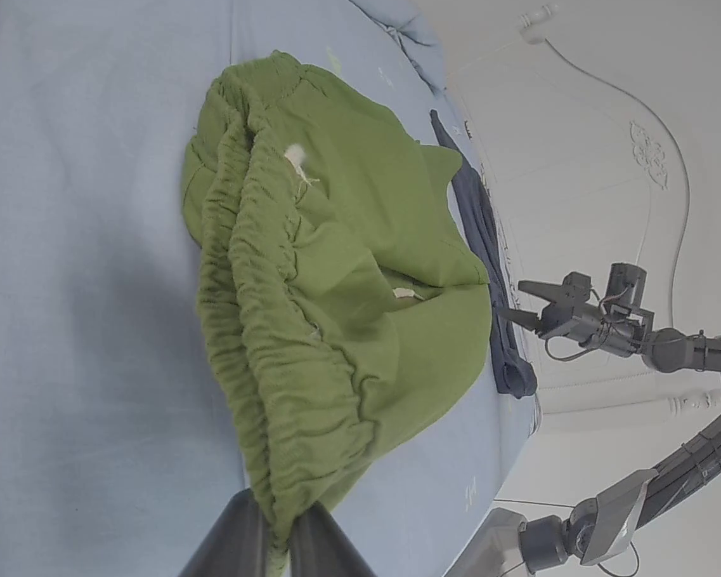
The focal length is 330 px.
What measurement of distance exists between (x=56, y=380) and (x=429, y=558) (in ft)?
1.112

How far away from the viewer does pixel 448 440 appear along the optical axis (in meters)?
0.339

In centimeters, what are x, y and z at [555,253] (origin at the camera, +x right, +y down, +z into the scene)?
(60.5, -11.4, 98.3)

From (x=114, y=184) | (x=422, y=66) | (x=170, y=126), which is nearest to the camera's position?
(x=114, y=184)

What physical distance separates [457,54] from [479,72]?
15.2 cm

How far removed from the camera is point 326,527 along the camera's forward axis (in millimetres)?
68

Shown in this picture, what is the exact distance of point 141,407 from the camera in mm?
100

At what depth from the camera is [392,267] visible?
259 millimetres

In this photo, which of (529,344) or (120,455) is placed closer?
(120,455)

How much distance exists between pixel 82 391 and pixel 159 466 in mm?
42

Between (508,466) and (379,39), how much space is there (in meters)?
0.890

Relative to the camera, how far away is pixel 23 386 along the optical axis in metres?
0.066

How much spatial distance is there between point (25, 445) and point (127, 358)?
0.049 metres

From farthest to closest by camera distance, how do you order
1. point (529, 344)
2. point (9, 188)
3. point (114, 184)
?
point (529, 344) > point (114, 184) > point (9, 188)

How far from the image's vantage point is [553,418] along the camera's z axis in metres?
0.900

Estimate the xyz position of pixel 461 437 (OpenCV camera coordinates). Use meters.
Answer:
(0.127, 0.172, 0.373)

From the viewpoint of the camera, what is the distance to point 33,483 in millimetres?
59

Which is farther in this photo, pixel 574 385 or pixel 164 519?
pixel 574 385

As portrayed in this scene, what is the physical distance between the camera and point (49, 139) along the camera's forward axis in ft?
0.297

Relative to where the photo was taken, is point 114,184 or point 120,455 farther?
point 114,184

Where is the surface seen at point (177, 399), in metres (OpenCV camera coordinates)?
(-0.073, 0.045, 0.114)

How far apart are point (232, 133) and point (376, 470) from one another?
0.752 ft

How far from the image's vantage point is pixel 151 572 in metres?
0.080
